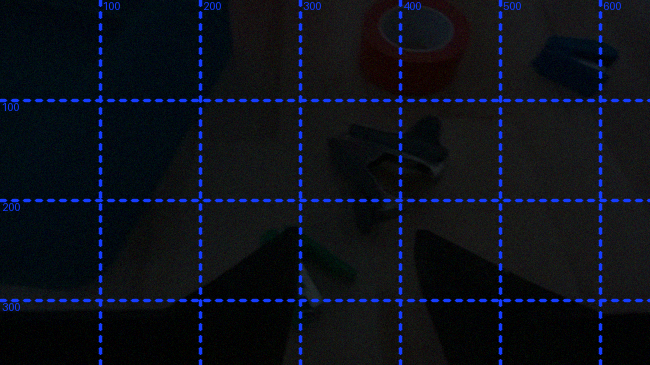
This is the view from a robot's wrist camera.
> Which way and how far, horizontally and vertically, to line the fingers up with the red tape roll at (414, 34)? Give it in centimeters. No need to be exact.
right 4cm / up 7cm
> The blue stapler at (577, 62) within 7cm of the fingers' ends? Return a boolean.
false
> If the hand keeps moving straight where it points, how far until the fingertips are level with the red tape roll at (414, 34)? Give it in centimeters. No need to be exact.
12cm
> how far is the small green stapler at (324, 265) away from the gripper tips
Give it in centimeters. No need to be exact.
4cm
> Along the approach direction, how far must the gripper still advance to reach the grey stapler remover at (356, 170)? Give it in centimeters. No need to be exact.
4cm
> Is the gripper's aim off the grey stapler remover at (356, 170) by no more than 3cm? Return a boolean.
true
